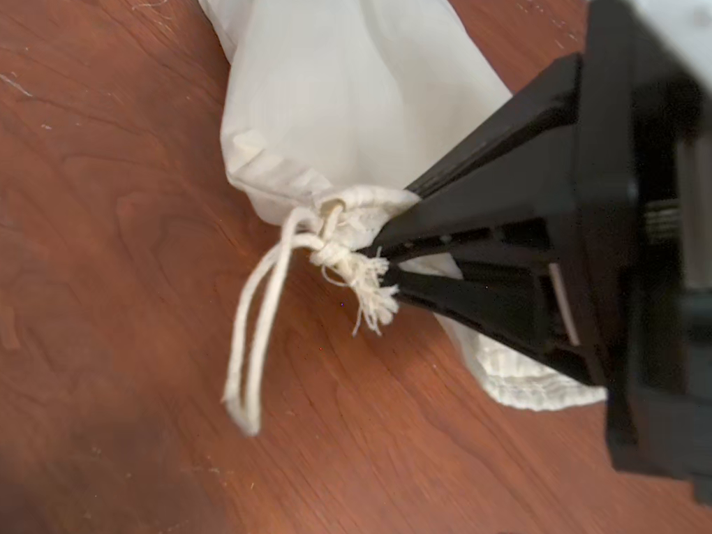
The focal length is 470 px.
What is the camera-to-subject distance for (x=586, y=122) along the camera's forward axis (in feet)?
0.348

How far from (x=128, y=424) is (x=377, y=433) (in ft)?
0.400

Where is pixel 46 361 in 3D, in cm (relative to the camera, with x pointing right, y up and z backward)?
(-14.9, -4.3, -20.8)

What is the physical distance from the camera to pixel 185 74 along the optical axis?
0.310 meters

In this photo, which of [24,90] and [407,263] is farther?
[24,90]

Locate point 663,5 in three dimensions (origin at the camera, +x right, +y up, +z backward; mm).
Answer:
(39, 31, -67)

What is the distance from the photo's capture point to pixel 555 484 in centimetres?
25.5

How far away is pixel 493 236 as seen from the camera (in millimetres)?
118

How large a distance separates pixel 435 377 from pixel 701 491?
0.159 meters

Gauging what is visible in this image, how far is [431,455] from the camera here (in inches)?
9.55

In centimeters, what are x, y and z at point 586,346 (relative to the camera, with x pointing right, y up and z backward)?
(5.5, -1.9, -12.1)

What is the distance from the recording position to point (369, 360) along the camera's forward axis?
0.841 ft

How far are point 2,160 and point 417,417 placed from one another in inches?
10.48

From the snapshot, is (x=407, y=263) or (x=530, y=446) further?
(x=530, y=446)

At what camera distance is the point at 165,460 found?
20.5 cm

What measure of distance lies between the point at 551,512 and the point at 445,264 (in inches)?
6.76

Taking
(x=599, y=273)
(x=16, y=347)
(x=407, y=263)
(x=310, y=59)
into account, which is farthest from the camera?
(x=310, y=59)

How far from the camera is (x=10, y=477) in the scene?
0.185 m

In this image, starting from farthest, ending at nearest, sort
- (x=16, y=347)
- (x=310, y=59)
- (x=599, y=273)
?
(x=310, y=59)
(x=16, y=347)
(x=599, y=273)

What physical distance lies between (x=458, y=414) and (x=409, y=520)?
0.058 meters

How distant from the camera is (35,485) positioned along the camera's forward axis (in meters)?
0.186

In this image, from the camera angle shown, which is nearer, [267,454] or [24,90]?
[267,454]
